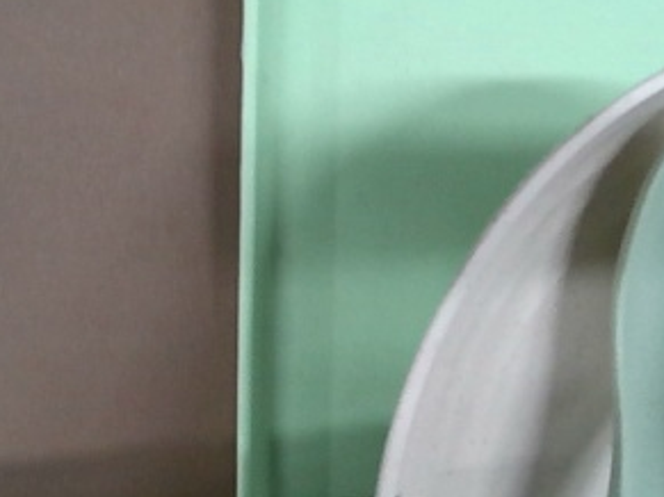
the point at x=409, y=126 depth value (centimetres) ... 21.5
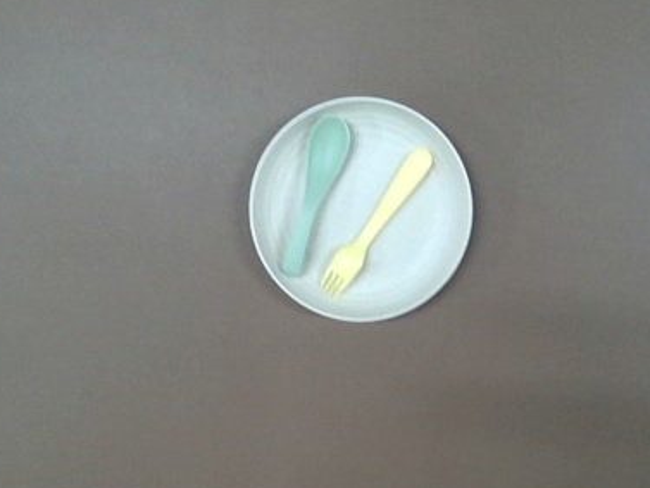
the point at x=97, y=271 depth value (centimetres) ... 64.9
